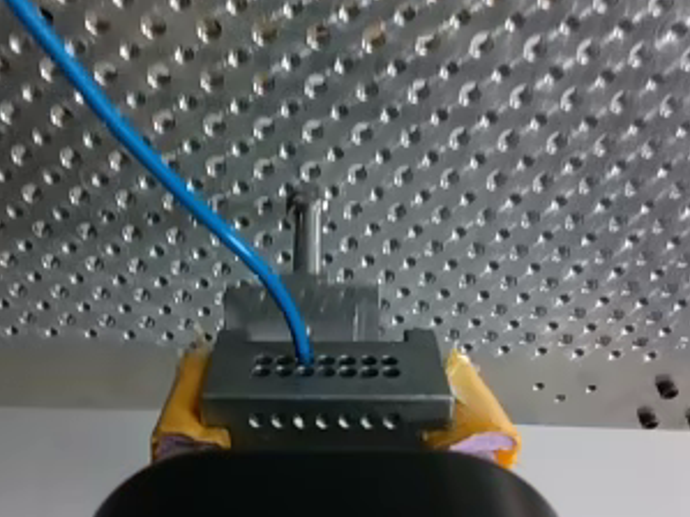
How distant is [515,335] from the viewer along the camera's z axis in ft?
1.232

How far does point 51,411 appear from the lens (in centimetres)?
43.3

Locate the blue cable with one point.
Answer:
(137, 146)

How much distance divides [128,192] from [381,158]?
11.5 centimetres

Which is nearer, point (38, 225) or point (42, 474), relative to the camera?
point (38, 225)

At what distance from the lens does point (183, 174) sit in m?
0.299

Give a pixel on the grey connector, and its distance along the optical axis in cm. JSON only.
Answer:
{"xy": [321, 379], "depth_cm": 11.4}

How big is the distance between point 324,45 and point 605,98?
11.3cm

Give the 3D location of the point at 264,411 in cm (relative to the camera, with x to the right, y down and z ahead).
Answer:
(-1.3, 2.5, 11.2)

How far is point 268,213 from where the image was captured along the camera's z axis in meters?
0.315

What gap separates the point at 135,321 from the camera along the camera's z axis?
360 millimetres

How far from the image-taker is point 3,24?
0.830ft

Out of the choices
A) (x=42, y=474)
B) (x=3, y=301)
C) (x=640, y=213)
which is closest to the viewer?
(x=640, y=213)

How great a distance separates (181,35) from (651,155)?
0.199m

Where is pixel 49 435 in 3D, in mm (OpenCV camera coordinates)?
(-194, 116, 447)

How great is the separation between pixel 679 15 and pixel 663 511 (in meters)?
0.480

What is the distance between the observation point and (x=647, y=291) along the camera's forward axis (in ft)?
1.170

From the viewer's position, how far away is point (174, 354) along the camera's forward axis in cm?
37.8

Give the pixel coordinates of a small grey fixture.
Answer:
(305, 305)

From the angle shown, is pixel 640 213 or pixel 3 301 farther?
pixel 3 301
